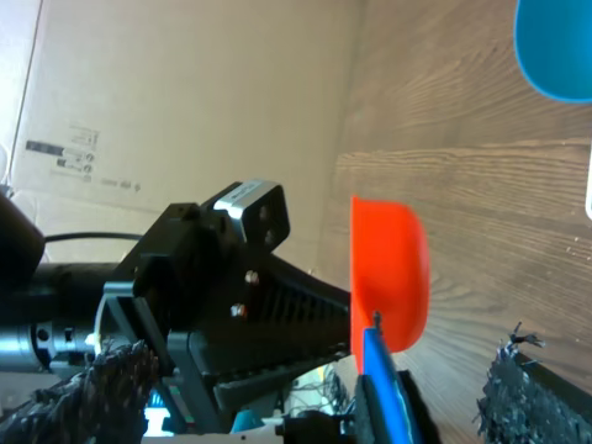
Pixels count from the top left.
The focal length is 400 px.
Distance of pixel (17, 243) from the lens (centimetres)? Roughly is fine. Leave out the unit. 18
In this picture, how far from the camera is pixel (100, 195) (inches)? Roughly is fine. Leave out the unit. 35
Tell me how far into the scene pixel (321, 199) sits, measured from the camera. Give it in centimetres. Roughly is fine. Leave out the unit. 100
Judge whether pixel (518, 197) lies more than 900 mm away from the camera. No
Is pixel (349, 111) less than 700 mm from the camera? No
